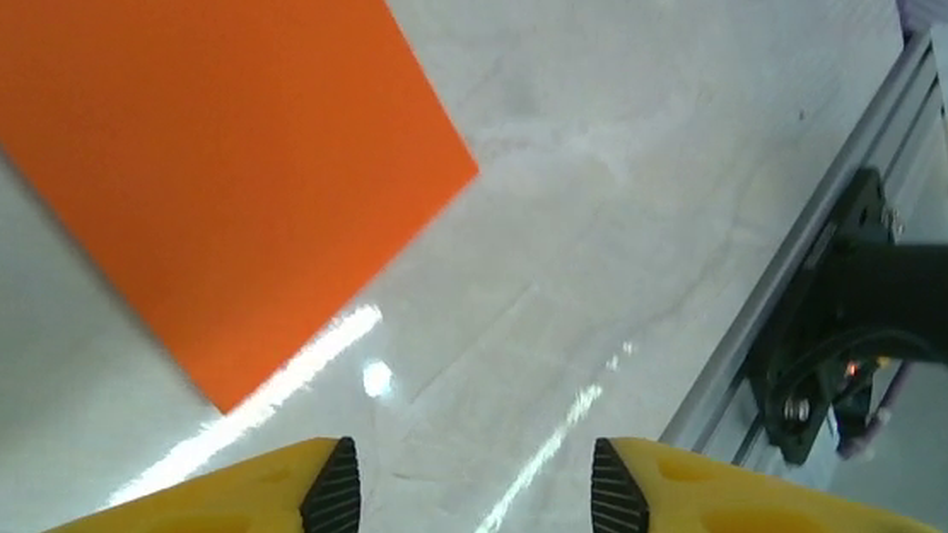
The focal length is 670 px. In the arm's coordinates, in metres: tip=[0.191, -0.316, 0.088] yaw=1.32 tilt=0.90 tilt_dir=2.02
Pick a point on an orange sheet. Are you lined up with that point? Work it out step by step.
Orange sheet: pixel (164, 28)
Spot straight below the gripper: (235, 398)
Offset right in the image ~ -0.018 m
Offset up in the image ~ 0.078 m
Image right, in the arm's axes = (cos(yaw), sin(yaw)) = (cos(1.32), sin(1.32)) = (0.248, 0.969)
Image up, in the arm's axes = (-sin(yaw), cos(yaw)) = (-0.969, 0.248)
Move = offset right * image right + offset up * image up = -0.018 * (0.248, 0.969) + 0.078 * (-0.969, 0.248) = (-0.080, 0.002) m
Goal = tip + move = (0.191, -0.316) + (-0.080, 0.002) = (0.111, -0.314) m
Length of the move = sqrt((-0.080)**2 + 0.002**2) = 0.080 m
Lined up (within 0.02 m)? 0.080 >= 0.02, so no
